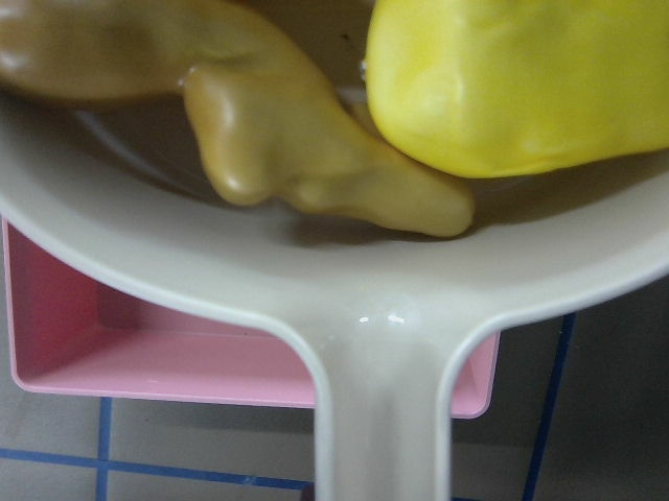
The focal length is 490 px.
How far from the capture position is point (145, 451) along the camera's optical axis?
44.5 cm

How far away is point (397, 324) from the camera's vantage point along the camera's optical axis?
119 millimetres

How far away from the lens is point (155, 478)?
1.478ft

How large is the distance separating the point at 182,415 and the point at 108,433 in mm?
71

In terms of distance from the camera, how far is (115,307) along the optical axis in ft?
1.354

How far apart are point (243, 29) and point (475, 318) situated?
3.45 inches

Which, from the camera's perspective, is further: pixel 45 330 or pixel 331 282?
pixel 45 330

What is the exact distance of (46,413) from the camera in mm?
438

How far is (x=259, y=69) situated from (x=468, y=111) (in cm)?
5.0

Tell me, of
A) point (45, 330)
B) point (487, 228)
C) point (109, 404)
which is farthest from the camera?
point (109, 404)

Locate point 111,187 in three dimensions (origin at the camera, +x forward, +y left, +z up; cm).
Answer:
(13.3, 6.1, 1.8)

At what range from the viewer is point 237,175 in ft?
0.364

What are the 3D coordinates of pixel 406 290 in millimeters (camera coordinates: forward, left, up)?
(125, -18, -10)

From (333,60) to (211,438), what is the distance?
38.5 centimetres

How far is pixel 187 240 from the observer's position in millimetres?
131

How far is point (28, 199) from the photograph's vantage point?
10.9 cm

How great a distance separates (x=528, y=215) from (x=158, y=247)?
4.07 inches

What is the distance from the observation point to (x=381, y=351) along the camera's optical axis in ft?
0.381

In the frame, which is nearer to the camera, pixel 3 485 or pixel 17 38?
pixel 17 38

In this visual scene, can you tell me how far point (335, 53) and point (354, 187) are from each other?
59 millimetres

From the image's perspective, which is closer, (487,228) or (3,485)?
(487,228)

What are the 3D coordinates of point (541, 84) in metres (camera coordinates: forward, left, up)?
(0.104, -0.044, 0.036)

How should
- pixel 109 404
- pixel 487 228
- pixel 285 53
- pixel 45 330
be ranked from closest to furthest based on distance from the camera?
pixel 285 53
pixel 487 228
pixel 45 330
pixel 109 404
